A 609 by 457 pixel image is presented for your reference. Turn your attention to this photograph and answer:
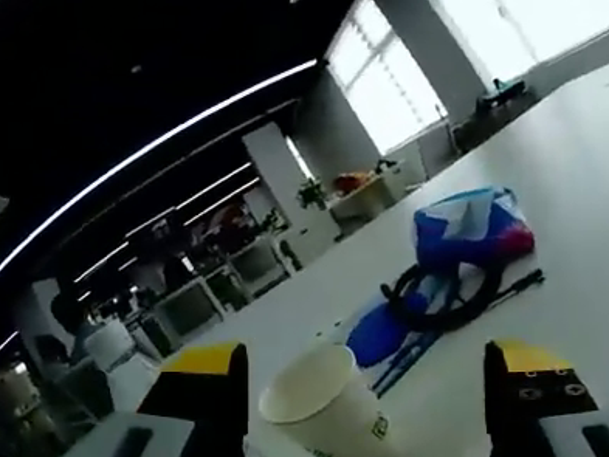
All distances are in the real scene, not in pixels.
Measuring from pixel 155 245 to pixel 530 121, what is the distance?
140.42 inches

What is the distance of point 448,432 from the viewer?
0.178 meters

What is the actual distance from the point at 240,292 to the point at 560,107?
2698mm

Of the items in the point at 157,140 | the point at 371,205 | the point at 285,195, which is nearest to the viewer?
the point at 371,205

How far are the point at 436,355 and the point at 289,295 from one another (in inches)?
24.01

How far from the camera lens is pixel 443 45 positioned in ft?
8.733

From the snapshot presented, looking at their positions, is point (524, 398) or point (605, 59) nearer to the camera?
point (524, 398)

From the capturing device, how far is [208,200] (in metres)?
6.121

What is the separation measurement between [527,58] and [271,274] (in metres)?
2.823

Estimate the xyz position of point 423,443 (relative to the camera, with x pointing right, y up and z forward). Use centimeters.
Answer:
(7.2, -15.4, 18.4)

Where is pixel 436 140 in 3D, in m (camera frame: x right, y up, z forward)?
(1.072, 0.725, 2.480)

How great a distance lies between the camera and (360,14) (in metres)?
3.705

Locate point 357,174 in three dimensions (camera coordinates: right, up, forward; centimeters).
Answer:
(58.3, 60.4, 360.3)

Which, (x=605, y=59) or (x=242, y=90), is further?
(x=242, y=90)

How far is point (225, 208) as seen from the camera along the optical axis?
6092mm

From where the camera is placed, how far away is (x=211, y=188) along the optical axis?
20.071 feet

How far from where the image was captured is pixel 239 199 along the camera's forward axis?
619.9 centimetres

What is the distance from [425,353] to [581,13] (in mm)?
2335

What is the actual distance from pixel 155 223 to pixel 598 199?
3.763 m

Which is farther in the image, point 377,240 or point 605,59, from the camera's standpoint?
point 605,59

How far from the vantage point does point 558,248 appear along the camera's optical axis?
0.266 m

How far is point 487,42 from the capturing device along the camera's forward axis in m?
2.143

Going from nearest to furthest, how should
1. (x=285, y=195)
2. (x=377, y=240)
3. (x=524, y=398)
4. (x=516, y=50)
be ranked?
(x=524, y=398) → (x=377, y=240) → (x=516, y=50) → (x=285, y=195)
